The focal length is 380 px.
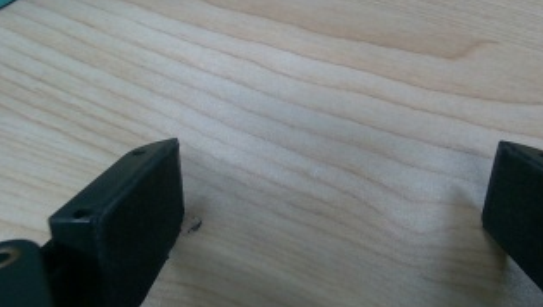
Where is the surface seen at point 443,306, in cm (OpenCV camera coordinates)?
(4.2, 3.8, 9.0)

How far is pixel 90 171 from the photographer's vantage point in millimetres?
112

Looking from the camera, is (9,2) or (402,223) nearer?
(402,223)

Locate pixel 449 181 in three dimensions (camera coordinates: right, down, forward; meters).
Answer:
(0.051, 0.008, 0.103)

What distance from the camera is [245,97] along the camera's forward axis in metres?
0.120

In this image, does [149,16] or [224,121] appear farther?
[149,16]

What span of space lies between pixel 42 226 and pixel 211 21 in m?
0.084

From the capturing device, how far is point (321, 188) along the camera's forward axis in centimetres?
10.5

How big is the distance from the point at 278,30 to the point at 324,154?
5.1 centimetres

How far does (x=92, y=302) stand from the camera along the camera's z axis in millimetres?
64

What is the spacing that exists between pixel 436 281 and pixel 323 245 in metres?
0.030

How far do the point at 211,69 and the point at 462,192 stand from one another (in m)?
0.086

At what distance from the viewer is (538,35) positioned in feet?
0.407

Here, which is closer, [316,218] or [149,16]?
[316,218]

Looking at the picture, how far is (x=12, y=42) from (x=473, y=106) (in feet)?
0.518

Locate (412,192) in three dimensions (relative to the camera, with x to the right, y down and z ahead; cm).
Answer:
(4.0, 1.1, 10.3)

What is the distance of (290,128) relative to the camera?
114 millimetres

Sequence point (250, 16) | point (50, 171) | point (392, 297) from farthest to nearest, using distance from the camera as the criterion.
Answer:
point (250, 16) > point (50, 171) > point (392, 297)

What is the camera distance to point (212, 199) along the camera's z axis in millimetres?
106

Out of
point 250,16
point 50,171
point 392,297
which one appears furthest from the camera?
point 250,16

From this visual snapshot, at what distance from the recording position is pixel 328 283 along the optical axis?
0.309 ft

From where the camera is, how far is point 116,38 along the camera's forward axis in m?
0.134
